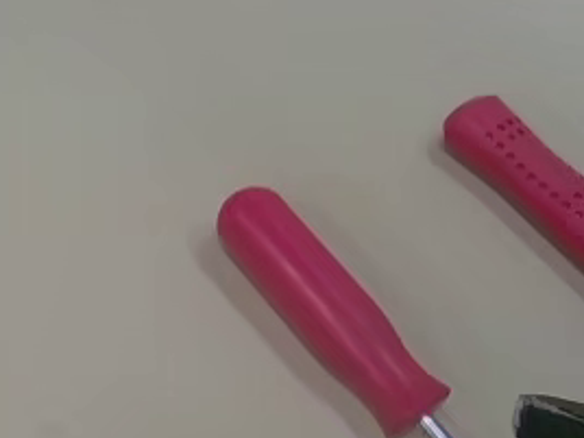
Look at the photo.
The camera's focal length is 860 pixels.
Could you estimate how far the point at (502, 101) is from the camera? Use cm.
29.9

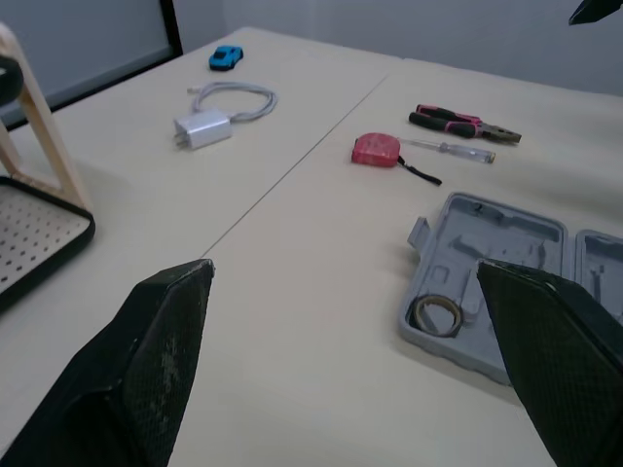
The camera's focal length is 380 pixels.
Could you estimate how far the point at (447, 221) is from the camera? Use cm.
40.1

